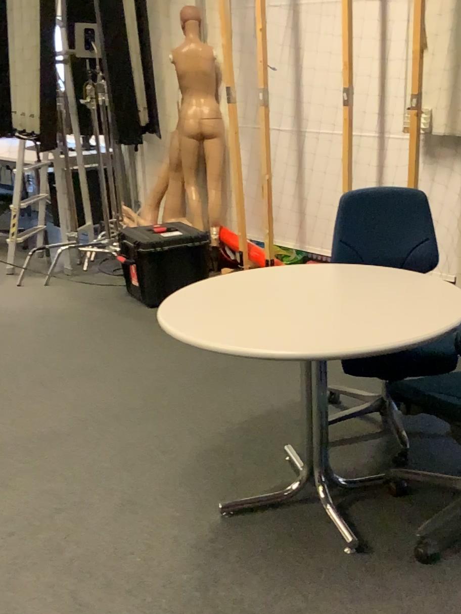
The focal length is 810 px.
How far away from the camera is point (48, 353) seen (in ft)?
14.0

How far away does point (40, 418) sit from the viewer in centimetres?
351

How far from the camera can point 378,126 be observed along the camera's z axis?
4.58m

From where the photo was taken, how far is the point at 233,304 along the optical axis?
253 centimetres

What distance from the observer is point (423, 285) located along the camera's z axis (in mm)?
2675

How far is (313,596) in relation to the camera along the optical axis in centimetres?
227

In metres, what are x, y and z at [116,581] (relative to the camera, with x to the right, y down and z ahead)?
(-0.34, 0.82, 2.39)

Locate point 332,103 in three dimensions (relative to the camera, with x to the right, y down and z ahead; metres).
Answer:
(0.62, -1.22, 4.87)

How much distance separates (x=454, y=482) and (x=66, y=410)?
5.60ft

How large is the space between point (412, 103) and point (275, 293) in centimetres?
202

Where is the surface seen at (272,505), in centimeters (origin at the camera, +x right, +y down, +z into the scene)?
(14, 68, 274)

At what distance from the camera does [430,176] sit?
14.6 ft

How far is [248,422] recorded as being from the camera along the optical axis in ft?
11.1

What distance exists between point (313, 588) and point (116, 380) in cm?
182

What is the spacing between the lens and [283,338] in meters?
2.21
